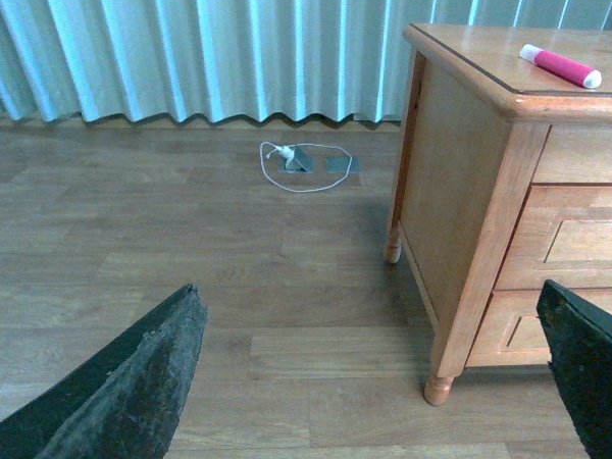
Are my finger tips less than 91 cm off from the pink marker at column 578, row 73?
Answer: Yes.
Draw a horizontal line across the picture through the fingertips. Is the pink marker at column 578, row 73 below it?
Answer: No.
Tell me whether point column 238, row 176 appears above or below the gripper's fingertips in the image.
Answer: Above.
